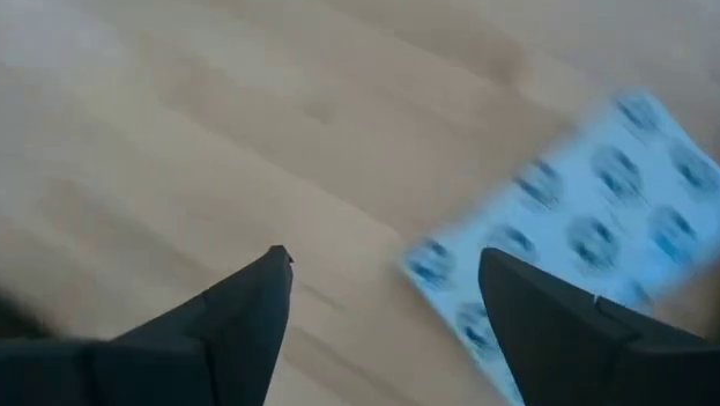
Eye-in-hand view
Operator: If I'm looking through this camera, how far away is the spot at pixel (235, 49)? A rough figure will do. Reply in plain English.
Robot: Close to 0.31 meters.
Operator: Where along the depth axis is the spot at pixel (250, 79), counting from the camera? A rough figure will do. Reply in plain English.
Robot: 0.30 meters or so.
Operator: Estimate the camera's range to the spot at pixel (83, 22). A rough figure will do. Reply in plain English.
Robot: Roughly 0.33 meters.
